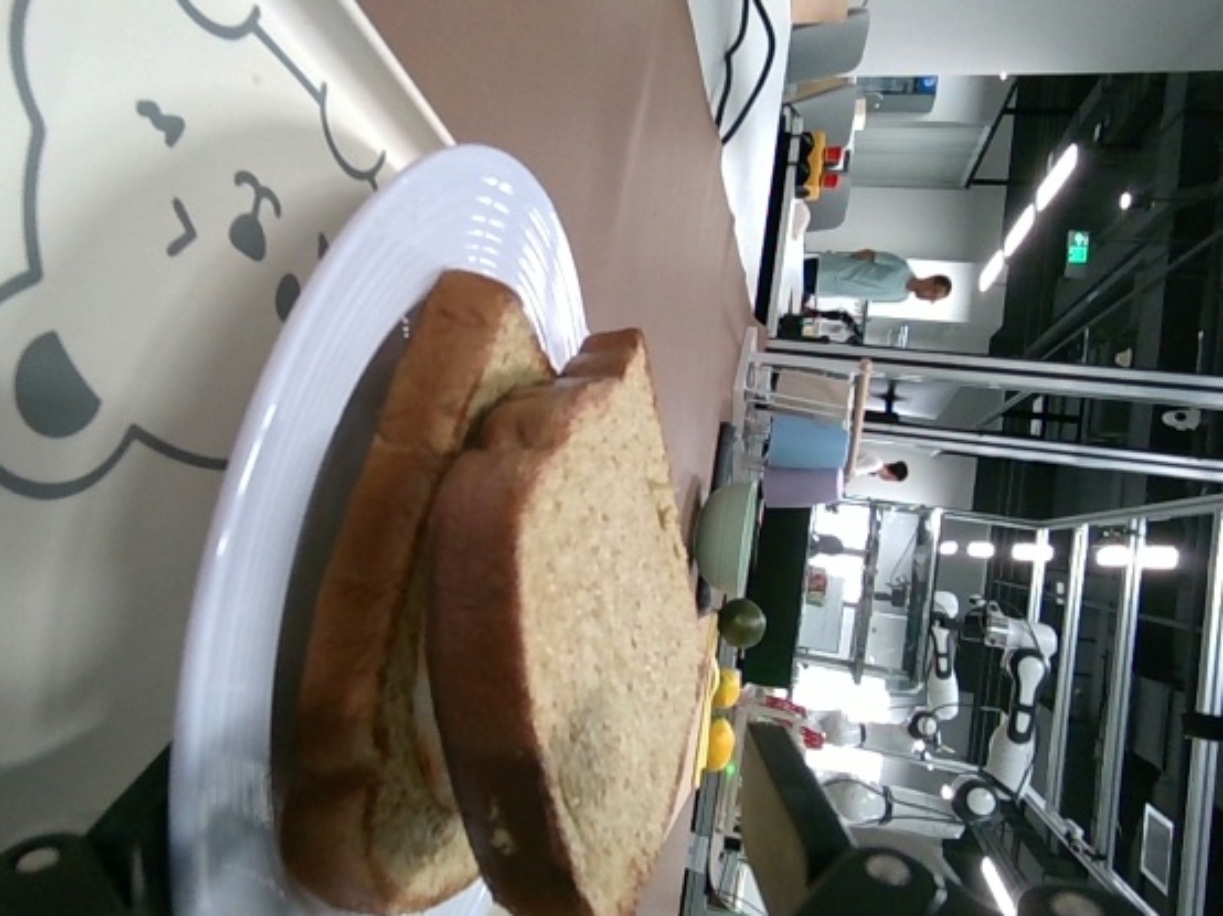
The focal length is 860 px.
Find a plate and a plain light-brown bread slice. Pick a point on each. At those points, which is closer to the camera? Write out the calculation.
Plate: pixel (471, 210), depth ≈ 19.4 cm
Plain light-brown bread slice: pixel (371, 842), depth ≈ 16.3 cm
Comparison: 16.3 < 19.4
Closer: plain light-brown bread slice
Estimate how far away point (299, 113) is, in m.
0.18
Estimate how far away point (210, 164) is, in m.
0.16
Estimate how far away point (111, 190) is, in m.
0.14
